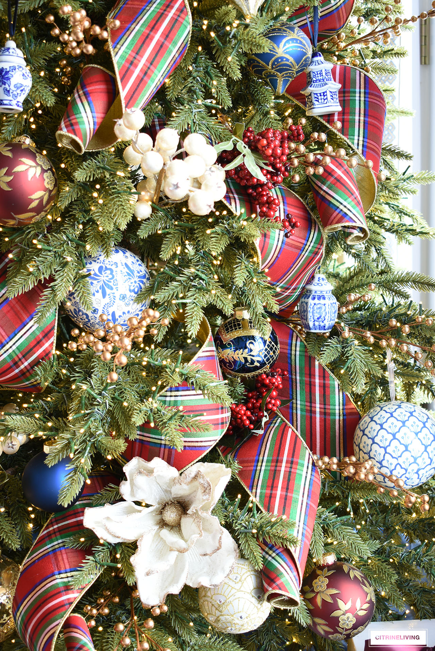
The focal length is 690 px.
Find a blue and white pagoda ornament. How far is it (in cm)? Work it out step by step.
Pixel: (320, 77)
Edges: (312, 8), (324, 114)
Size in the image = sqrt((324 - 312)^2 + (114 - 8)^2) = 107 px
True size: about 13.3 cm
Depth = focal length * true size / size in the image = 690 * 13.3 / 107 = 85.8 cm
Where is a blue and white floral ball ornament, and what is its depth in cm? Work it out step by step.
Pixel: (111, 290)
Edges: (80, 325), (139, 258)
Size in the image = sqrt((139 - 80)^2 + (325 - 258)^2) = 89 px
True size: about 10.4 cm
Depth = focal length * true size / size in the image = 690 * 10.4 / 89 = 80.6 cm
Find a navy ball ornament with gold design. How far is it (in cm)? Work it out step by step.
Pixel: (245, 346)
Edges: (222, 323), (268, 370)
Size in the image = sqrt((268 - 222)^2 + (370 - 323)^2) = 66 px
True size: about 8.4 cm
Depth = focal length * true size / size in the image = 690 * 8.4 / 66 = 87.8 cm
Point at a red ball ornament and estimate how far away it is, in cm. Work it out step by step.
Pixel: (338, 600)
Edges: (327, 558), (349, 637)
Size in the image = sqrt((349 - 327)^2 + (637 - 558)^2) = 82 px
True size: about 10.7 cm
Depth = focal length * true size / size in the image = 690 * 10.7 / 82 = 90.0 cm
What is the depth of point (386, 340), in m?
0.95
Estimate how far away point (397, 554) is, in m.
1.02
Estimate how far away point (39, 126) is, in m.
0.82
